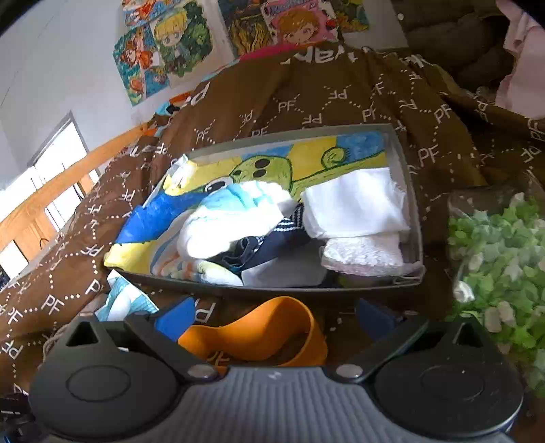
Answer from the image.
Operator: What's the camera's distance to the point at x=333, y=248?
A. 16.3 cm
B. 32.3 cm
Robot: A
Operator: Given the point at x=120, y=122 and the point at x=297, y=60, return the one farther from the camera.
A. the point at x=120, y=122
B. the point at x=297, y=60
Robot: A
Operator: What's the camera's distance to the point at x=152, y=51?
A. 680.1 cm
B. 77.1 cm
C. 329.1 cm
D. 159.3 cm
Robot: B
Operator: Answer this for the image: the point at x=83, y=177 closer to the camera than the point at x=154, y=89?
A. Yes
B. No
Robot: A
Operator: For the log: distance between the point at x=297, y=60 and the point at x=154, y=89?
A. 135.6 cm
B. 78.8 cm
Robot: B
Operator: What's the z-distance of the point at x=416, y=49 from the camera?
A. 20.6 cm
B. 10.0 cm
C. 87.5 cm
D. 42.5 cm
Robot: D
